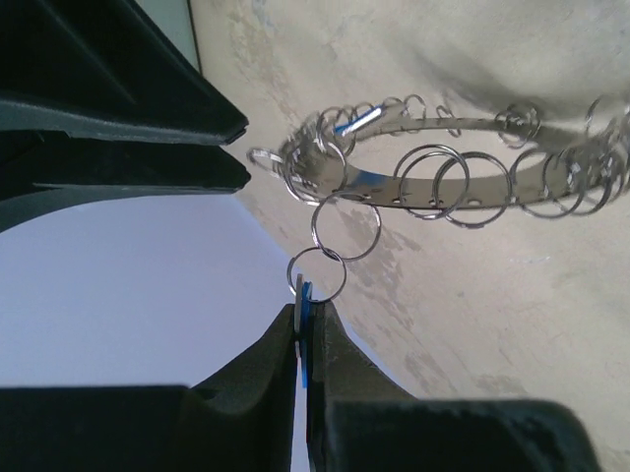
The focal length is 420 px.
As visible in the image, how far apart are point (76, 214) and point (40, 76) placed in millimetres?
678

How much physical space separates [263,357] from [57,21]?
0.14 metres

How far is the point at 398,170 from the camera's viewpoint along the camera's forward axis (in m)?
0.32

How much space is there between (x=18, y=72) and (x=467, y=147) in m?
0.23

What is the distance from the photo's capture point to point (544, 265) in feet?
0.88

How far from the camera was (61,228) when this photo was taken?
73.0 centimetres

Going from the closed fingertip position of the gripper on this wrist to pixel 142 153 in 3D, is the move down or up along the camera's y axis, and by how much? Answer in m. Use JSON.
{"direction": "up", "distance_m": 0.060}

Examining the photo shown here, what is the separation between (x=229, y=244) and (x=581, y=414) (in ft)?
1.89

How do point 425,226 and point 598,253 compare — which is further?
point 425,226

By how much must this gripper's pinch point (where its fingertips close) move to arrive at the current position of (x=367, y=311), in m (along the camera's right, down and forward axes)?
(0.073, 0.077, 0.425)

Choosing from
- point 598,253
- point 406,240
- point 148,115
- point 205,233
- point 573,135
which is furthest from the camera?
point 205,233

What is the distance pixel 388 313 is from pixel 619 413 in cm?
26.5

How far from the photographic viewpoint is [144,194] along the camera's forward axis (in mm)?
181

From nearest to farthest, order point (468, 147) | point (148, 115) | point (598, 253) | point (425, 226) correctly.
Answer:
1. point (148, 115)
2. point (598, 253)
3. point (468, 147)
4. point (425, 226)

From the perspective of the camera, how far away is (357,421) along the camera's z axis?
32mm

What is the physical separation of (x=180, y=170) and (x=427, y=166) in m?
0.18

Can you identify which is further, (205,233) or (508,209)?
(205,233)

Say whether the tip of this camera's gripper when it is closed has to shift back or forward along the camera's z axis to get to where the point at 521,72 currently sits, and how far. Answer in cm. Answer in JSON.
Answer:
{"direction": "forward", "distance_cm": 5.7}

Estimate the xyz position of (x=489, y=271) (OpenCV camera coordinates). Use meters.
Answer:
(0.134, 0.028, 0.318)

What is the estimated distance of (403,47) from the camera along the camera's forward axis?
25.6cm

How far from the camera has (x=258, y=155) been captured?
545 mm

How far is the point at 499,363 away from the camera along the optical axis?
15.10 inches

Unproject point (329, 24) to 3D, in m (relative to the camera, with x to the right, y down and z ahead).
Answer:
(0.010, -0.149, 0.297)

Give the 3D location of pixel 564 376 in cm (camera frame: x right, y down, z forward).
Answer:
(19.6, 11.0, 31.9)

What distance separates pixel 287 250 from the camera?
0.69 meters

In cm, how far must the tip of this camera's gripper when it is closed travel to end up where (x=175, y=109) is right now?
8.4

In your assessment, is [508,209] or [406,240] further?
[406,240]
